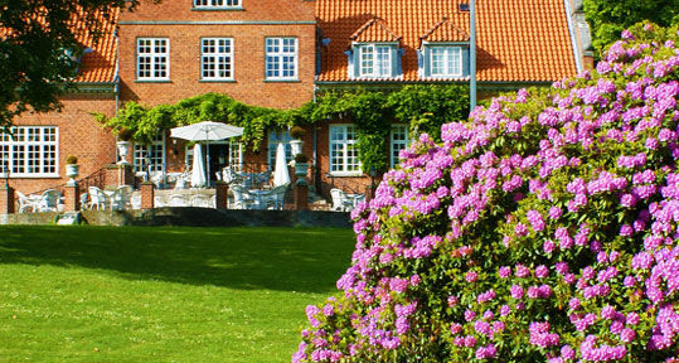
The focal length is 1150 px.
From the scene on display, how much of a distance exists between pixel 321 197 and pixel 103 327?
28.1 metres

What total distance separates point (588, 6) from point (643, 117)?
43.5m

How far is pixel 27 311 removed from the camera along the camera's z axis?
15.6 meters

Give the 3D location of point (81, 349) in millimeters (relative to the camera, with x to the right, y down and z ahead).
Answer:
(-2961, 1937, 13421)

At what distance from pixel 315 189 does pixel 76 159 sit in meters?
8.57

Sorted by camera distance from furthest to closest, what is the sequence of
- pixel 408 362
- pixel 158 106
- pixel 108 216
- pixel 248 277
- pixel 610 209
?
pixel 158 106
pixel 108 216
pixel 248 277
pixel 408 362
pixel 610 209

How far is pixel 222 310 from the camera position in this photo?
16.3 m

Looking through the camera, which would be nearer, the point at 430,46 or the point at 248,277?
the point at 248,277

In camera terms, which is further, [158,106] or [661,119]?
[158,106]

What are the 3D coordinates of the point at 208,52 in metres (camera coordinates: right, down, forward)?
(-4.90, -4.84, 44.08)

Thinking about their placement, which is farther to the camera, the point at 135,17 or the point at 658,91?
the point at 135,17

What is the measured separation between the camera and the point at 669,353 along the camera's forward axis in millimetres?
6151

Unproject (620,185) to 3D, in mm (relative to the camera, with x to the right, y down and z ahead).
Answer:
(1573, 23, 6375)

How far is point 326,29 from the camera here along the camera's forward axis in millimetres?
45885

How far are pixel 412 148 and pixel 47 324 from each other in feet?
27.0

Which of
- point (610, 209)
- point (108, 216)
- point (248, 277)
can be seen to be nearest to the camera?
point (610, 209)

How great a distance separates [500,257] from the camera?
23.2 feet

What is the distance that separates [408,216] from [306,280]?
12193mm

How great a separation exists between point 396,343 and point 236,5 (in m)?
37.5

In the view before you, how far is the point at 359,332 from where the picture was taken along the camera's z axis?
784cm

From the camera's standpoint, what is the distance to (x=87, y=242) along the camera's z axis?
23.2 meters

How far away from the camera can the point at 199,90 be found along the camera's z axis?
43915mm

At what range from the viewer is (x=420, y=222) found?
7.54 m
